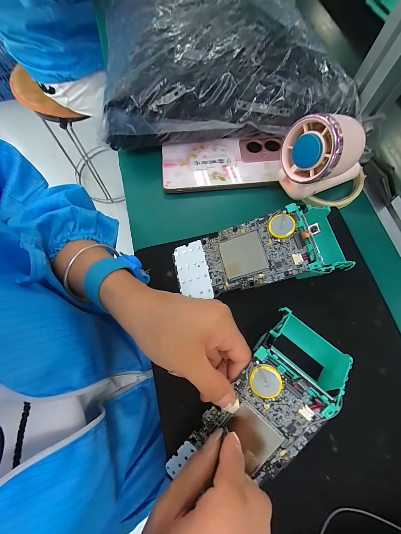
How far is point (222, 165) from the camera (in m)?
0.29
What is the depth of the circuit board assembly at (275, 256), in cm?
23.9
